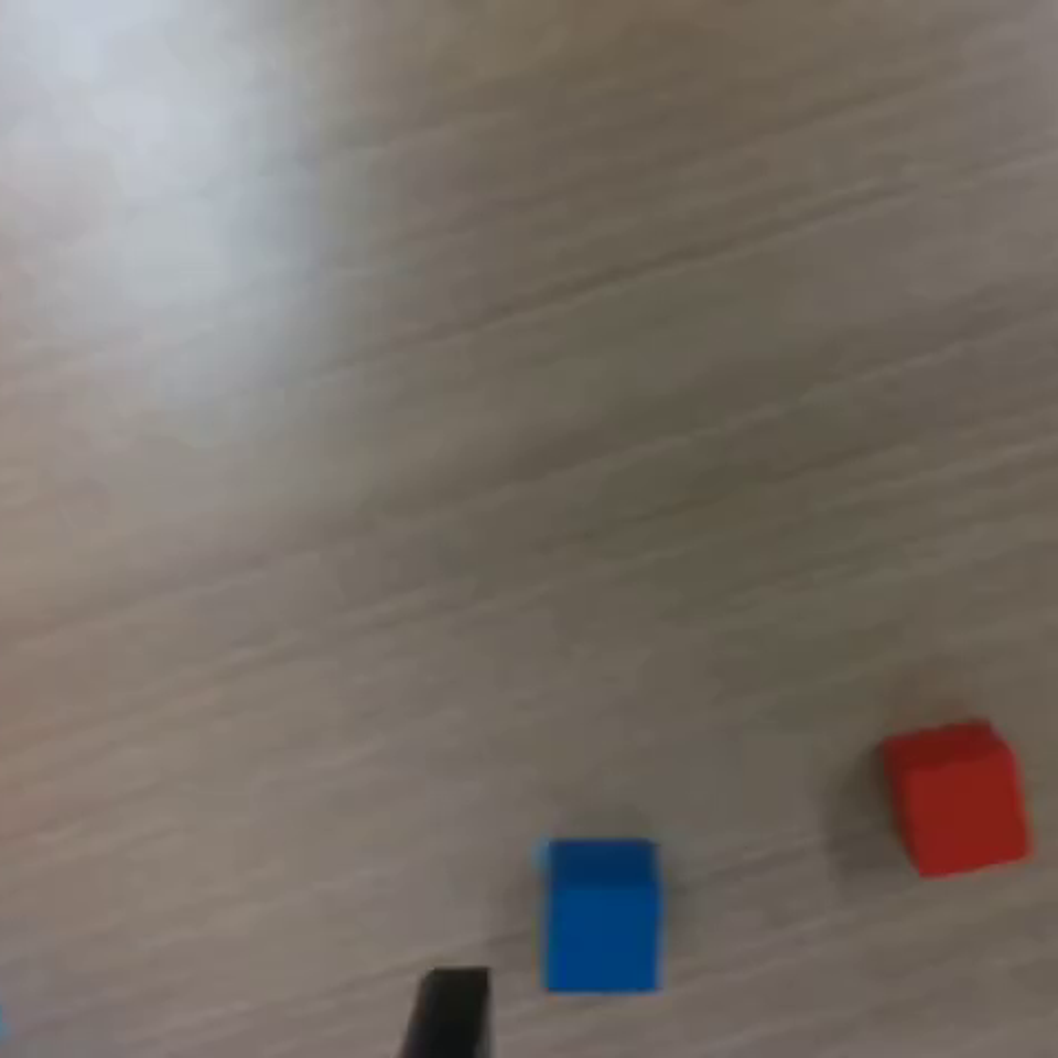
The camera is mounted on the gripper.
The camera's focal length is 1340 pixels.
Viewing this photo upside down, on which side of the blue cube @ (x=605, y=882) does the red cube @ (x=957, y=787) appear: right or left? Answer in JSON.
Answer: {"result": "left"}
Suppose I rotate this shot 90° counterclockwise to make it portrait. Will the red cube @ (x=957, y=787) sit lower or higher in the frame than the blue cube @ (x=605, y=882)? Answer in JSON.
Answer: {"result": "higher"}
